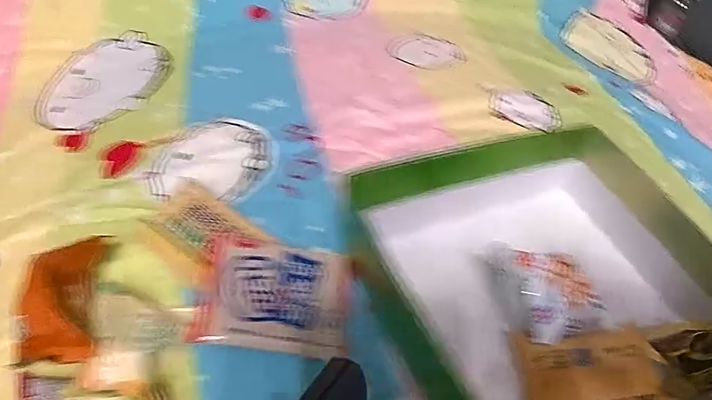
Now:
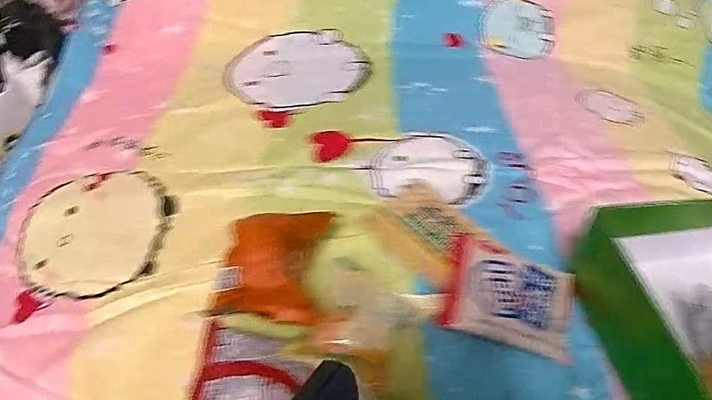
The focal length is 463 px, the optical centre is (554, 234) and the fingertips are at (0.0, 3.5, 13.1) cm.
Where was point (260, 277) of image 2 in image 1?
[41, 321]
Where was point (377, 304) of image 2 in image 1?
[134, 329]
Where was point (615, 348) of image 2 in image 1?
[398, 336]
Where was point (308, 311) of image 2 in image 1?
[86, 347]
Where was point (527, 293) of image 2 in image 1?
[287, 288]
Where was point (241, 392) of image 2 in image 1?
out of view
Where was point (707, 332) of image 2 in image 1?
[512, 302]
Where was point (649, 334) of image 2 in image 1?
[408, 322]
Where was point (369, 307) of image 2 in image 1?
[126, 334]
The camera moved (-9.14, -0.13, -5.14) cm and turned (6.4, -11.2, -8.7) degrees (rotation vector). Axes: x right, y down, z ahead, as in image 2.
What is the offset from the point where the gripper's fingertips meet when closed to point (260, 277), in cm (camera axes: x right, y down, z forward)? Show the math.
Same point in image 1: (41, 321)
Lens distortion: too large to triangulate
Depth ≈ 22.4 cm
Right of the camera ≈ -16.7 cm
Down from the camera ≈ 2.5 cm
From the fingertips = (right, down, depth) - fingertips = (-16.7, 2.5, 22.4) - (0.0, 3.5, 13.1) = (-16.7, -1.0, 9.3) cm
Between the fingers? no
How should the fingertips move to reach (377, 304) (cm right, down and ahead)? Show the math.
Same point in image 1: (134, 329)
Lens distortion: too large to triangulate
Depth ≈ 24.9 cm
Right of the camera ≈ -10.1 cm
Down from the camera ≈ 4.0 cm
From the fingertips = (right, down, depth) - fingertips = (-10.1, 4.0, 24.9) - (0.0, 3.5, 13.1) = (-10.1, 0.5, 11.8) cm
Between the fingers? no
